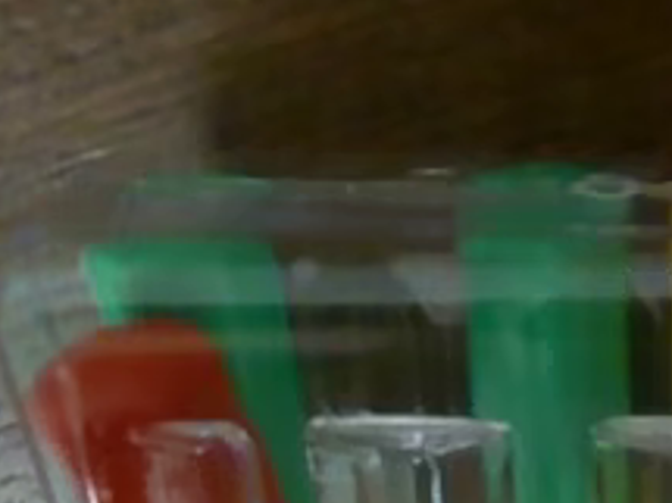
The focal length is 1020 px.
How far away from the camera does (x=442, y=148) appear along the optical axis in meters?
0.07

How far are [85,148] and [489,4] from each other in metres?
0.03

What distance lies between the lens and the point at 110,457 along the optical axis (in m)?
0.06

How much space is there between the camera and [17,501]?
9.9cm

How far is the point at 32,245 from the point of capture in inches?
3.40

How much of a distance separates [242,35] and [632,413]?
0.04 meters

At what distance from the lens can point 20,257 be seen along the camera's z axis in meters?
0.09

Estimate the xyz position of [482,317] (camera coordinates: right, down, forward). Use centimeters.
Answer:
(0.8, 0.4, 5.5)

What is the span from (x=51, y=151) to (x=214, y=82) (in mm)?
14

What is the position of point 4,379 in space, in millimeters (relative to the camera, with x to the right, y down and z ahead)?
(-27, 11, 93)

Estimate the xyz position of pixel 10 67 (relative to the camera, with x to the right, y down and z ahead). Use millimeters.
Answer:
(-22, -13, 80)

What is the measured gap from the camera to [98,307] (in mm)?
61

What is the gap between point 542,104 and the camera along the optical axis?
0.235ft

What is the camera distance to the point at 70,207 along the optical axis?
0.08 m

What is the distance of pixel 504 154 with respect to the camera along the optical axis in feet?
0.24
